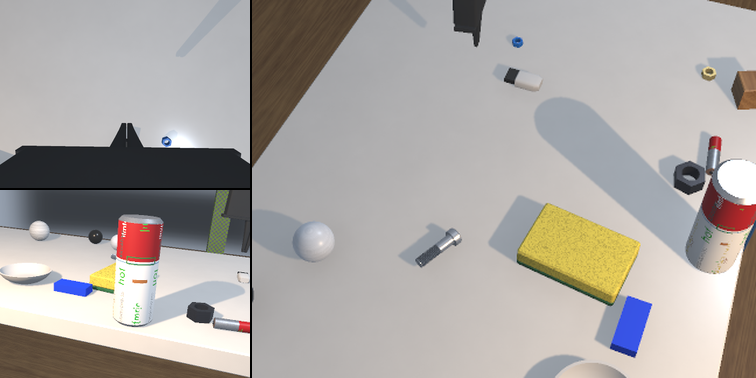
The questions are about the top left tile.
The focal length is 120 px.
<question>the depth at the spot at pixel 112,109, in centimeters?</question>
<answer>19.5 cm.</answer>
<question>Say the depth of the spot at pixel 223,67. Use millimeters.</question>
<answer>177 mm.</answer>
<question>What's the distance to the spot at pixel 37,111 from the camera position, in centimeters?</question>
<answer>20.4 cm.</answer>
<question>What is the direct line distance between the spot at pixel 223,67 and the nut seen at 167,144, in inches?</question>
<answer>5.5 in.</answer>
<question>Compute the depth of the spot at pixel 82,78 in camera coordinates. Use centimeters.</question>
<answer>19.3 cm.</answer>
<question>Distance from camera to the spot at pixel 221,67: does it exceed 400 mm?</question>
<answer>Nope.</answer>
